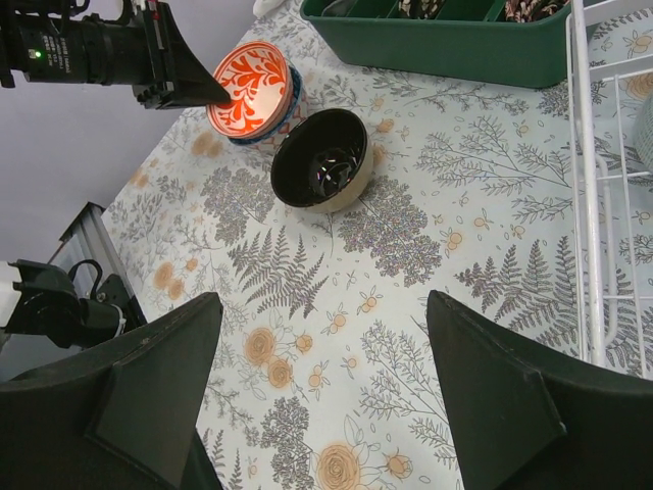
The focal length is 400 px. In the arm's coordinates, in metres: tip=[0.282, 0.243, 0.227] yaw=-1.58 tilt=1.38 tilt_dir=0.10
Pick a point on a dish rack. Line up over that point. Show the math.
Dish rack: pixel (599, 264)
Spot straight below the gripper: (462, 382)
Error right in the image ≈ 0.095 m
Error up in the image ≈ 0.020 m
Image right, in the arm's axes = (cos(yaw), sin(yaw)) = (cos(-1.58), sin(-1.58)) = (-0.009, -1.000)
Image up, in the arm's axes = (-sin(yaw), cos(yaw)) = (1.000, -0.009)
Move = error right · image right + error up · image up = 0.095 · (-0.009, -1.000) + 0.020 · (1.000, -0.009) = (0.019, -0.095) m
Goal = tip + move = (0.282, 0.243) + (0.019, -0.095) = (0.301, 0.148) m
Length of the move = √(0.019² + (-0.095)²) = 0.097 m
Already lined up (within 0.02 m)? 0.097 ≥ 0.02, so no
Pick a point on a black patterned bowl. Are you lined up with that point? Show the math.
Black patterned bowl: pixel (322, 163)
Spot straight below the gripper: (462, 382)
Error right in the image ≈ -0.110 m
Error up in the image ≈ 0.239 m
Image right, in the arm's axes = (cos(yaw), sin(yaw)) = (cos(-1.58), sin(-1.58)) = (-0.009, -1.000)
Image up, in the arm's axes = (-sin(yaw), cos(yaw)) = (1.000, -0.009)
Move = error right · image right + error up · image up = -0.110 · (-0.009, -1.000) + 0.239 · (1.000, -0.009) = (0.240, 0.108) m
Goal = tip + move = (0.282, 0.243) + (0.240, 0.108) = (0.522, 0.351) m
Length of the move = √(0.240² + 0.108²) = 0.263 m
Lined up (within 0.02 m)? 0.263 ≥ 0.02, so no
